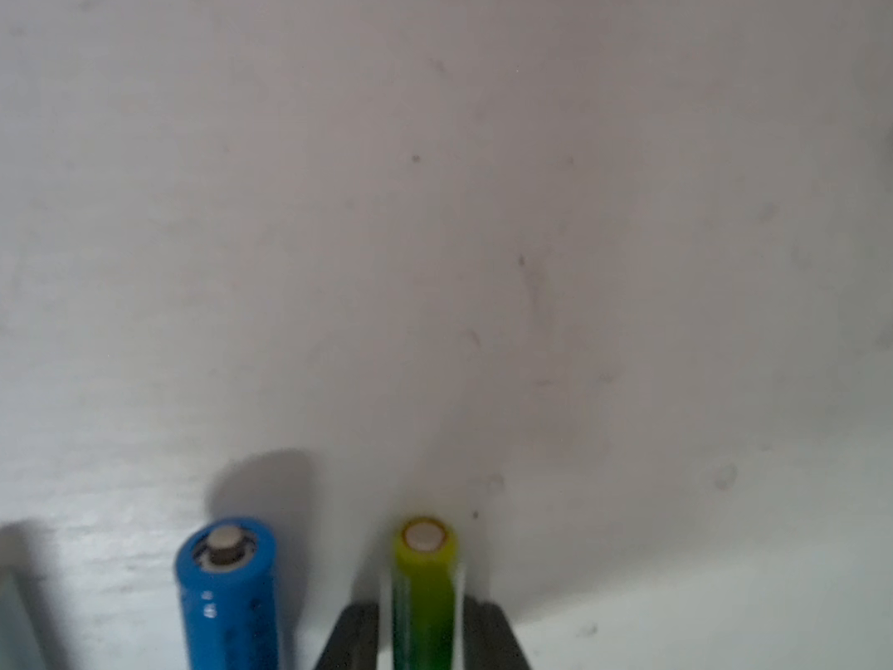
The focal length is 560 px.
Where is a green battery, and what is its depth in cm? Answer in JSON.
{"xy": [426, 541], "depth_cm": 8.4}
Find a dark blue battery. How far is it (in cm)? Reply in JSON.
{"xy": [227, 555], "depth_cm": 7.8}
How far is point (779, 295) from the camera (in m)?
0.085
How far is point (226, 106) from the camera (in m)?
0.069
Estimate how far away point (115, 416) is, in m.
0.079
